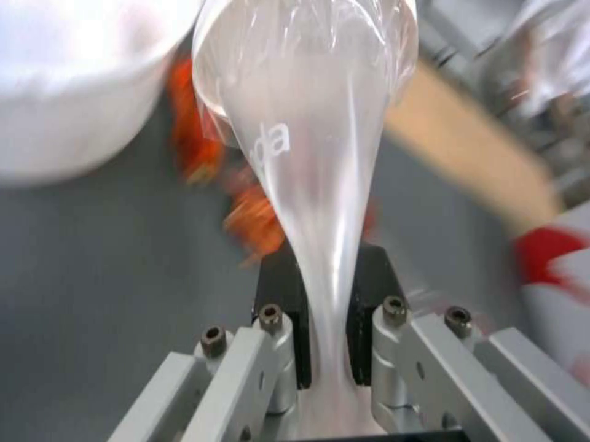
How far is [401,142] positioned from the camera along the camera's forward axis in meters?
0.447

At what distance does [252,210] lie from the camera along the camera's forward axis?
24.1cm

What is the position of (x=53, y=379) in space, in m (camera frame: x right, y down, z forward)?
(-0.136, 0.066, 0.168)

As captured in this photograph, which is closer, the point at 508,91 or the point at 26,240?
the point at 26,240

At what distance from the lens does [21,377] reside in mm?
162

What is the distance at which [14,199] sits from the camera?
189 millimetres

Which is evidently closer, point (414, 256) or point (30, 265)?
point (30, 265)

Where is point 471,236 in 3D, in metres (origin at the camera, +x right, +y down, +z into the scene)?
(0.260, 0.013, 0.440)

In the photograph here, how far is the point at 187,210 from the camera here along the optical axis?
9.54 inches

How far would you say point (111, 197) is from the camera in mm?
218

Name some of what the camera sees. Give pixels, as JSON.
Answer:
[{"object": "clear plastic cup", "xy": [311, 123]}]

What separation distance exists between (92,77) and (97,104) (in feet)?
0.077

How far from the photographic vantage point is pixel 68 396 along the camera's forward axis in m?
0.168

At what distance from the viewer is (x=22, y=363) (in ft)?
0.539

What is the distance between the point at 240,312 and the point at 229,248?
41 mm

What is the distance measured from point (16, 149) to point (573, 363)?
0.615 metres

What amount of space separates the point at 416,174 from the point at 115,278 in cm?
38.7

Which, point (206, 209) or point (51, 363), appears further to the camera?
point (206, 209)
